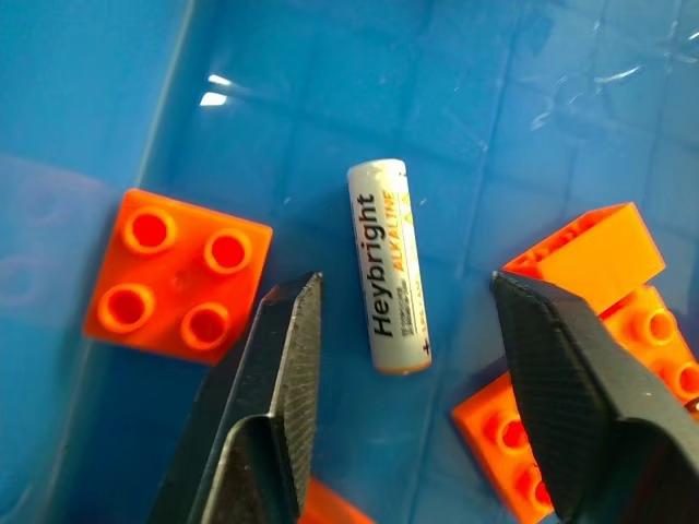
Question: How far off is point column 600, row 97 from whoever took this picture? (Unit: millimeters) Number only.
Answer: 135

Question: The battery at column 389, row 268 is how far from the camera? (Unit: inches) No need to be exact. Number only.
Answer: 4

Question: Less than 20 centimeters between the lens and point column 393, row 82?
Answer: yep

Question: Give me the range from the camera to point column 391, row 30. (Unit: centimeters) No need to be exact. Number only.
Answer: 12

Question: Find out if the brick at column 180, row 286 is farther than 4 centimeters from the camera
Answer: yep

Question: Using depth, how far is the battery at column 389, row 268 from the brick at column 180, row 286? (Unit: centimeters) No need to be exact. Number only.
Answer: 5

